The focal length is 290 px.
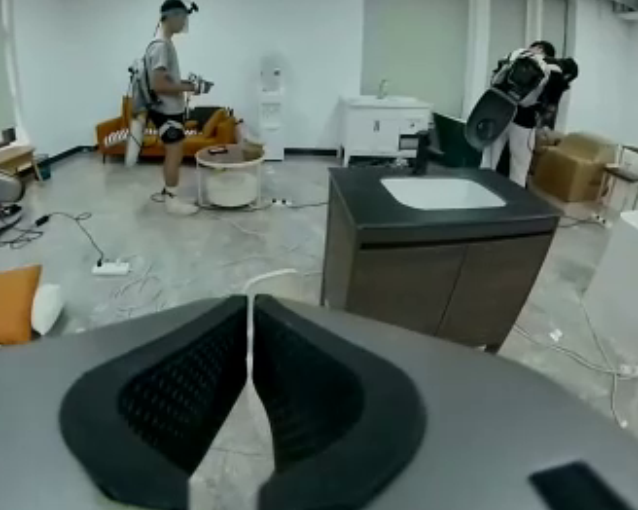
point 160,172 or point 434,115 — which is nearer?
point 160,172

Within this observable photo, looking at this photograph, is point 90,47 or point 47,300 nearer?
point 47,300

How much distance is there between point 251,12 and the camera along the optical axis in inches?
101.98

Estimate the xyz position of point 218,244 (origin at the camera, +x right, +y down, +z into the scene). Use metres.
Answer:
(-0.667, -0.052, 1.946)

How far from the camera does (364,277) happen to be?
0.95 m

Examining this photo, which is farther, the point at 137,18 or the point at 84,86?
the point at 84,86

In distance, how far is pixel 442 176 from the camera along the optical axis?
1212 mm

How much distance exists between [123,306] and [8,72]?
334.6 centimetres

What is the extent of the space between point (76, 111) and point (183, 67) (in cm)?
182.5

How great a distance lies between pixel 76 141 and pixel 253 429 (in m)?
4.41

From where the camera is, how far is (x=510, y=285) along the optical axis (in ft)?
3.60

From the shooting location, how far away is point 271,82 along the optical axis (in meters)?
2.94

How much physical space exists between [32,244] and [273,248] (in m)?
1.76

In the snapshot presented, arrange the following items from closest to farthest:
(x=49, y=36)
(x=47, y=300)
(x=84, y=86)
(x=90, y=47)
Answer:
(x=47, y=300) → (x=49, y=36) → (x=90, y=47) → (x=84, y=86)

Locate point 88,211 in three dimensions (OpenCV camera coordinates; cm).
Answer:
(-192.9, -25.4, 203.6)

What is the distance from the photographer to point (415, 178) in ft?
3.85

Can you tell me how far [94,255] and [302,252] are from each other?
1.38 metres

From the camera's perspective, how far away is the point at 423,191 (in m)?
1.09

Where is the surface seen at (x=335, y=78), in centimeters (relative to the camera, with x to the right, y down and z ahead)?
(27.3, -207.1, 315.0)

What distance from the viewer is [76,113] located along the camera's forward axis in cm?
294.2

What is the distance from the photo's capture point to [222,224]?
214.1 centimetres

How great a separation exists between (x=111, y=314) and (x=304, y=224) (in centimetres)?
143.0

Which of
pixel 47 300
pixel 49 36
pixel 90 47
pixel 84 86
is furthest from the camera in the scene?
pixel 84 86
